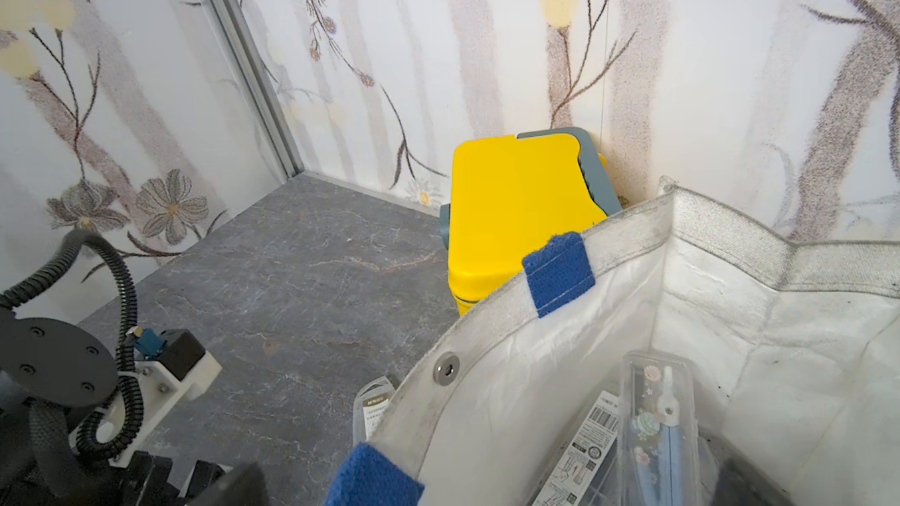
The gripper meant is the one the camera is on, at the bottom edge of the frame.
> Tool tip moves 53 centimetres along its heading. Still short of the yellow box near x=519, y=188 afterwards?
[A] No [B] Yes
A
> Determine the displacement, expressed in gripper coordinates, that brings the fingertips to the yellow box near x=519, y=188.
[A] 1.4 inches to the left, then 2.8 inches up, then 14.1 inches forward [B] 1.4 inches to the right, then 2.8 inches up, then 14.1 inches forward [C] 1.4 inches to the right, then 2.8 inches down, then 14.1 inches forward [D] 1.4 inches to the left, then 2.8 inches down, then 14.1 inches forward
C
